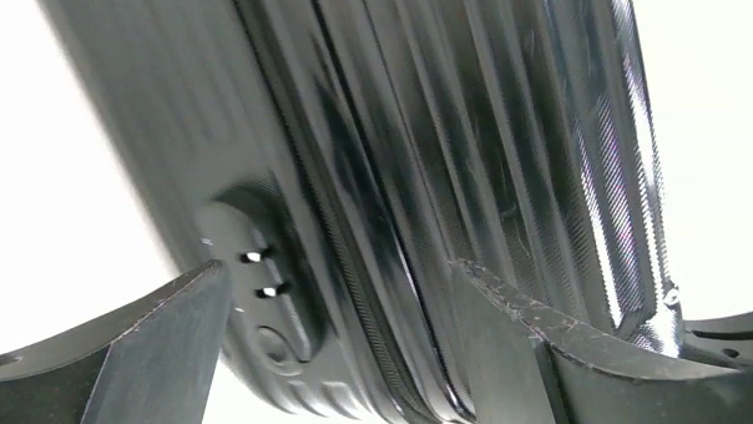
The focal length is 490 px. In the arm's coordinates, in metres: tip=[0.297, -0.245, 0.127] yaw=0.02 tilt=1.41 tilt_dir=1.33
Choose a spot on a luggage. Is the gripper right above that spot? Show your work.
Luggage: at (349, 101)
Where the gripper would land: (101, 309)
Gap right in the picture ≈ -0.009 m (measured parallel to the ground, though from here the point appears right of the landing spot)
Gap up in the picture ≈ 0.051 m
Picture right, in the arm's axes = (cos(yaw), sin(yaw)) = (cos(0.02), sin(0.02)) = (1.000, 0.020)
Picture up, in the arm's axes = (-sin(yaw), cos(yaw)) = (-0.020, 1.000)
Move = gap right * picture right + gap up * picture up = -0.009 * (1.000, 0.020) + 0.051 * (-0.020, 1.000) = (-0.010, 0.051) m
Target = tip + move = (0.297, -0.245) + (-0.010, 0.051) = (0.287, -0.194) m
Distance to move = sqrt((-0.010)^2 + 0.051^2) = 0.052 m
Lined up (within 0.02 m)? 0.052 >= 0.02, so no
